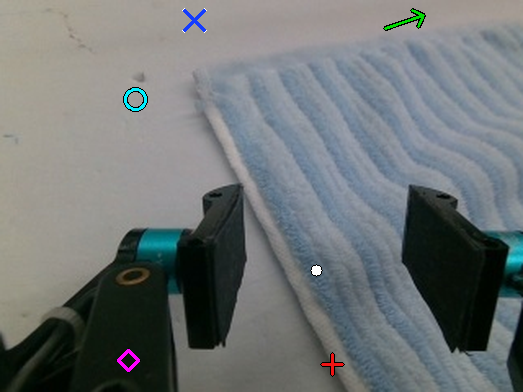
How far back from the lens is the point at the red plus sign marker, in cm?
The range from the camera to the point at the red plus sign marker is 11.0 cm.

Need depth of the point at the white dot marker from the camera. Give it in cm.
From the lens, the point at the white dot marker is about 12.7 cm away.

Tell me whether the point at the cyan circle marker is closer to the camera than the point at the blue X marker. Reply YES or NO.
YES

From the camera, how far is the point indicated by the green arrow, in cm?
In camera coordinates, the point indicated by the green arrow has a depth of 25.5 cm.

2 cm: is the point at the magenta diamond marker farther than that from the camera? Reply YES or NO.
YES

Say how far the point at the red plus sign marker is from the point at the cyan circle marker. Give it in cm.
The direct distance between the point at the red plus sign marker and the point at the cyan circle marker works out to 13.7 cm.

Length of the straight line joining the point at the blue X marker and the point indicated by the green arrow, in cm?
A straight line from the point at the blue X marker to the point indicated by the green arrow would be 17.2 cm long.

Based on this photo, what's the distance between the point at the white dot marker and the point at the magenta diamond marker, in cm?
The point at the magenta diamond marker lies at a distance from the point at the white dot marker of about 8.5 cm.

